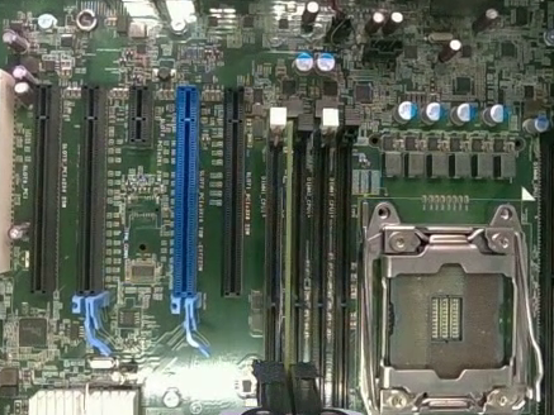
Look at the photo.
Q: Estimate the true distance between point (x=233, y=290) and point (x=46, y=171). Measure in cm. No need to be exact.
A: Around 10cm.
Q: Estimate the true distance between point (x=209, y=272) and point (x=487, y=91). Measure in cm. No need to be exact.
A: Around 15cm.
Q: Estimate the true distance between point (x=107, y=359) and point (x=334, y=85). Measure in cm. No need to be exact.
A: Around 16cm.
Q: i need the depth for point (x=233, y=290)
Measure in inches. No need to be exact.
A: Somewhere near 9in.
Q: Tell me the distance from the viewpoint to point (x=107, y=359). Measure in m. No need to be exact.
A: Roughly 0.22m from the viewpoint.
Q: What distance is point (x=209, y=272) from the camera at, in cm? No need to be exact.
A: Maybe 22cm.
